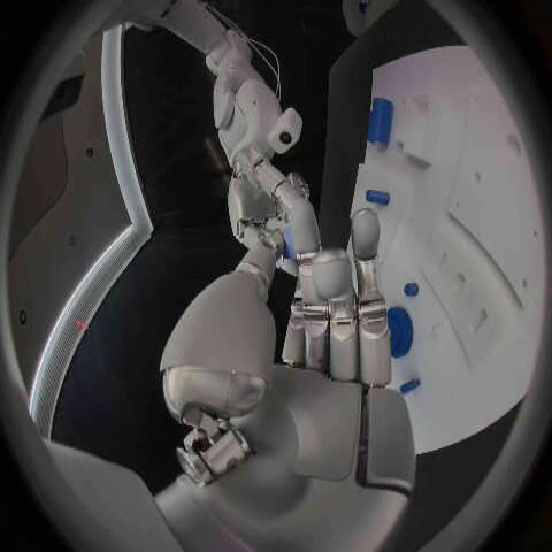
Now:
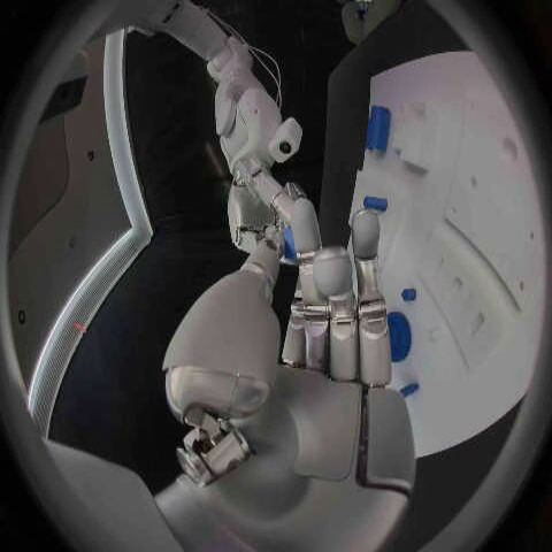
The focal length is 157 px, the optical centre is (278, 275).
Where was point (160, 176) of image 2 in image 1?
[159, 172]
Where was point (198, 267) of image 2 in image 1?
[198, 262]
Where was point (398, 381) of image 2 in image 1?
[399, 378]
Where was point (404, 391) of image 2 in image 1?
[405, 387]
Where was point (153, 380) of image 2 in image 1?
[153, 379]
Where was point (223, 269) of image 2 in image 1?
[222, 266]
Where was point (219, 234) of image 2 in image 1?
[218, 229]
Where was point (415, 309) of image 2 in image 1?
[417, 305]
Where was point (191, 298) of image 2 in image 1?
[191, 294]
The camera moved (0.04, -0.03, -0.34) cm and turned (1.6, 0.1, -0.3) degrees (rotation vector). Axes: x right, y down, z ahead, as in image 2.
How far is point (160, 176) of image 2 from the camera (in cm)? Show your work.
Match in image 1: (159, 172)
Lens distortion: too large to triangulate
Estimated depth ~ 117.6 cm
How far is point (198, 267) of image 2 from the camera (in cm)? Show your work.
Match in image 1: (198, 262)
Lens distortion: too large to triangulate
Estimated depth ~ 113.3 cm
